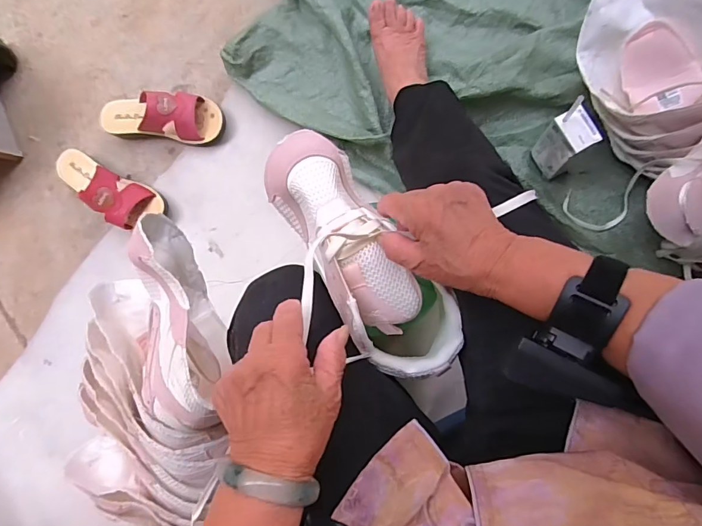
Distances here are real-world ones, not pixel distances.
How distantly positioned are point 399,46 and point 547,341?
544 millimetres

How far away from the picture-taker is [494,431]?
1.091 feet

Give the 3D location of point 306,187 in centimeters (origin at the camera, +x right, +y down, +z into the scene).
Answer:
(-3.8, -6.3, 37.0)

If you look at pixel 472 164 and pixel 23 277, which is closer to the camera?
pixel 472 164

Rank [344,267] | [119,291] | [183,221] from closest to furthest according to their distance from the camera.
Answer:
[344,267], [119,291], [183,221]

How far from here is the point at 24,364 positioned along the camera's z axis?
82.0 centimetres

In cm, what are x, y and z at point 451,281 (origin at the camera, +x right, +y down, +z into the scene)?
(7.3, 1.4, 31.3)

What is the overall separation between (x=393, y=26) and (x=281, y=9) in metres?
0.206

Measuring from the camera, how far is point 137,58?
0.819m

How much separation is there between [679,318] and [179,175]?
2.538 feet

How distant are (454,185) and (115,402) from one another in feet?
1.317

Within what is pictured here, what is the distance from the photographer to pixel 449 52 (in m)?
0.730

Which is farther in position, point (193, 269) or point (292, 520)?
point (193, 269)

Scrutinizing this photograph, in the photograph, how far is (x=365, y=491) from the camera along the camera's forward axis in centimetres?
31.9

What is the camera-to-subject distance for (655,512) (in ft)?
0.662

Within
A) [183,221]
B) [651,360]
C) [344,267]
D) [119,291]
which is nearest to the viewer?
[651,360]

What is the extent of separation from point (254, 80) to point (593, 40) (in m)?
0.524

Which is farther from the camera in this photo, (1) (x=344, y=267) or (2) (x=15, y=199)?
(2) (x=15, y=199)

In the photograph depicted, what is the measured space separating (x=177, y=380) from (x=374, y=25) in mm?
591

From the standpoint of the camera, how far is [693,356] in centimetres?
21.8

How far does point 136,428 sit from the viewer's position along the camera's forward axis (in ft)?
1.449

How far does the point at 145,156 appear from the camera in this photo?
80.8cm

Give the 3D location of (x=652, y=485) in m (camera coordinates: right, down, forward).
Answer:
(0.169, 0.125, 0.235)
